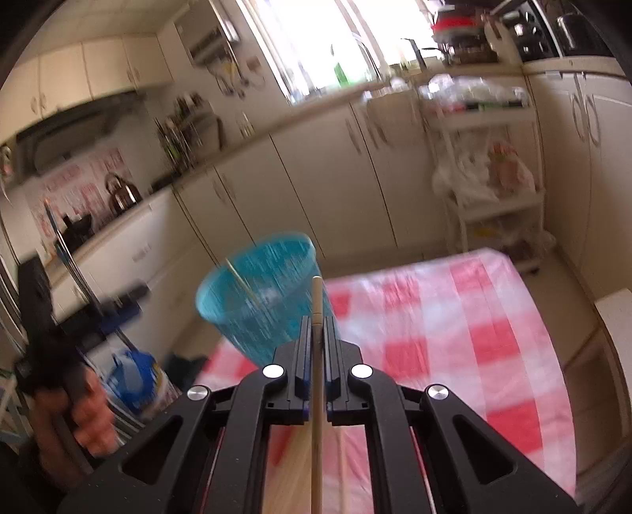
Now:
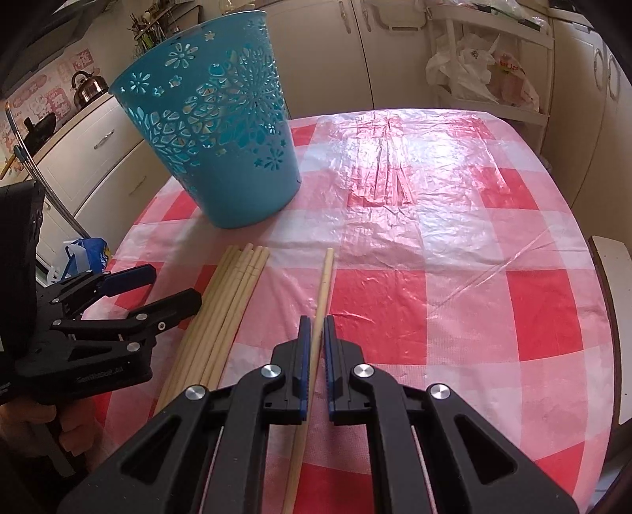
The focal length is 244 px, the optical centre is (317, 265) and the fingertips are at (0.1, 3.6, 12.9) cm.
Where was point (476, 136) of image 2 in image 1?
[478, 288]
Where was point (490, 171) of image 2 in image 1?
[486, 328]
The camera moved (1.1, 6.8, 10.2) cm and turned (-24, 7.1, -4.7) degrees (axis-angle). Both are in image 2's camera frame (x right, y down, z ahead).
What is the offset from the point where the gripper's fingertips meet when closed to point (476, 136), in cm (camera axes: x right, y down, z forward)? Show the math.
In image 1: (478, 288)
Lens distortion: too large to triangulate
Depth by eye ≈ 20.1 cm
Right of the camera ≈ 17.9 cm
Down from the camera ≈ -14.4 cm
Offset = (right, down, depth) - fingertips = (17.9, -14.4, 20.1) - (0.1, 3.6, 12.9) = (17.8, -18.0, 7.2) cm
If I closed now, would that point be between the fingertips? no
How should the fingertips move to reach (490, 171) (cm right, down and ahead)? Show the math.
In image 1: (486, 328)
Lens distortion: too large to triangulate
Depth by eye ≈ 16.7 cm
Right of the camera ≈ 15.7 cm
Down from the camera ≈ -8.4 cm
Offset = (right, down, depth) - fingertips = (15.7, -8.4, 16.7) - (0.1, 3.6, 12.9) = (15.6, -12.0, 3.8) cm
If I closed now, would that point be between the fingertips? no
